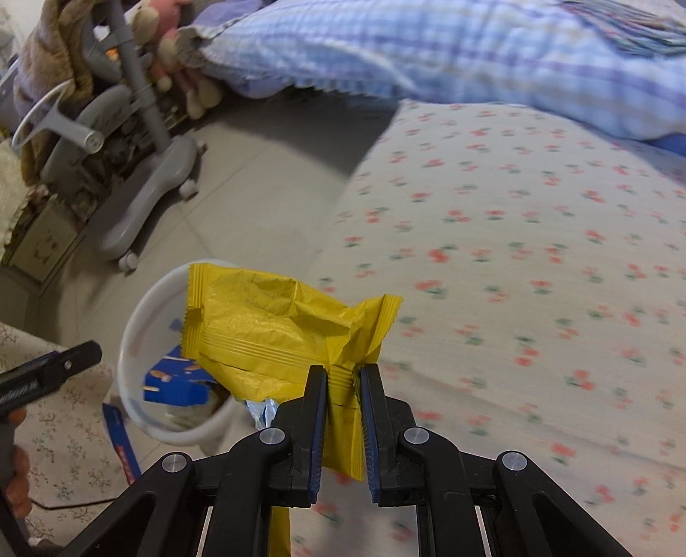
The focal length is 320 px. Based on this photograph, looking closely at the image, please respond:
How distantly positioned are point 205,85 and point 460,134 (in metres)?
1.334

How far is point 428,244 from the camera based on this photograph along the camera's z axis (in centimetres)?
22.5

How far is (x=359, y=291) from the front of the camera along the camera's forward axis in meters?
0.227

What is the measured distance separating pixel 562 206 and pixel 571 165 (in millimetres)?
59

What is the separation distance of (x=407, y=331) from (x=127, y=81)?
1.222m

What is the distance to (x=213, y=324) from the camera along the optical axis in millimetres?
126

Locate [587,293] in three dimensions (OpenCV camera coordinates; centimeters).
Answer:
(16.1, 0.3, 16.8)

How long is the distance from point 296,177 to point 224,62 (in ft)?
1.769

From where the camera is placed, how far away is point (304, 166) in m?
0.847

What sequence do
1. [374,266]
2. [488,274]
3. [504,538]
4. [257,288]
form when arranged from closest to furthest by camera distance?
[504,538] → [257,288] → [488,274] → [374,266]

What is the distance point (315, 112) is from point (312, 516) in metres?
1.136

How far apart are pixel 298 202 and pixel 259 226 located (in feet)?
0.375

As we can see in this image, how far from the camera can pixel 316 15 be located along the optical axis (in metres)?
0.495

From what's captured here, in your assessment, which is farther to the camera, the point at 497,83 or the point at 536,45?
the point at 497,83

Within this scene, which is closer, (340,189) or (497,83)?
(497,83)

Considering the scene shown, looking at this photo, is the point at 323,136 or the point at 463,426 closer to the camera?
the point at 463,426

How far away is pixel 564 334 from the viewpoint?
0.163 m

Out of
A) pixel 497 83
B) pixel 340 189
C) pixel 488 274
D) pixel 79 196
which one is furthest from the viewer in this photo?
pixel 79 196

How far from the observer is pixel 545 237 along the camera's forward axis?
198 millimetres

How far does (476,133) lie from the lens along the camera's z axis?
10.64 inches

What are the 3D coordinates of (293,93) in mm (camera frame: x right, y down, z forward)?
(-200, -759, 1067)

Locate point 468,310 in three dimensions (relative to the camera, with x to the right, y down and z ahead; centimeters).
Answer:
(7.7, 1.4, 19.1)

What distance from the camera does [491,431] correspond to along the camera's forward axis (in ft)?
0.494
